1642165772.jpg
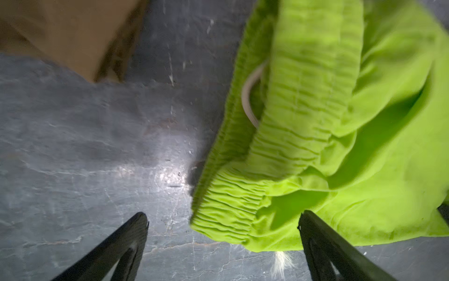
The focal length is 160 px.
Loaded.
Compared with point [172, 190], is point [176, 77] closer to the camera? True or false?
true
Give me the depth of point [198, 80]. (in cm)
11.6
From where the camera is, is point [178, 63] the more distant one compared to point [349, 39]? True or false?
true
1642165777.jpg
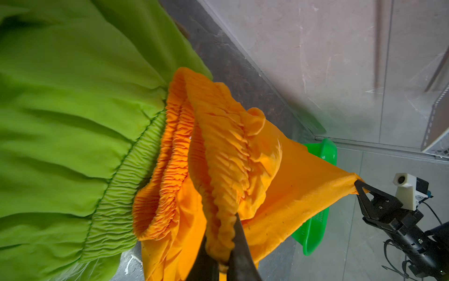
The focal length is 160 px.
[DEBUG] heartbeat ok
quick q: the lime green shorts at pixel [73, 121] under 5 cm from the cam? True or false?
false
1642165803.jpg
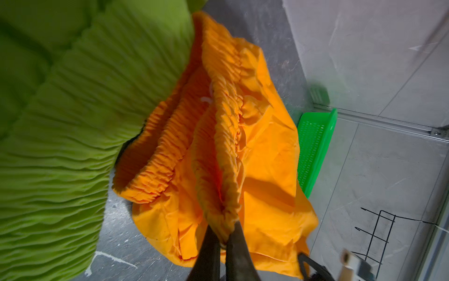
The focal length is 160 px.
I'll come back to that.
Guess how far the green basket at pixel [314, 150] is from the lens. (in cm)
51.5
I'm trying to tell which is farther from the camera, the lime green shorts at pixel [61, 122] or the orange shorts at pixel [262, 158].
orange shorts
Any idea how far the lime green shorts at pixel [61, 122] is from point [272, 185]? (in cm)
27.8
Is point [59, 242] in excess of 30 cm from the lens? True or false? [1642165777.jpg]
false
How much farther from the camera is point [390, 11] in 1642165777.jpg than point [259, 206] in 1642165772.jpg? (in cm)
9.4
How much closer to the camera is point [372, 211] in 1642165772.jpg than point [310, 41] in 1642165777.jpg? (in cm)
8.7
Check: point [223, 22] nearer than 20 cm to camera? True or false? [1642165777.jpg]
false
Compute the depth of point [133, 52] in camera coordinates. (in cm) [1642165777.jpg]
13.5
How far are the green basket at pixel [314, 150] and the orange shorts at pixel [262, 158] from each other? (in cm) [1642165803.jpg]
34.5
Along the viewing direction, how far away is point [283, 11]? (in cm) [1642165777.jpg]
25.6
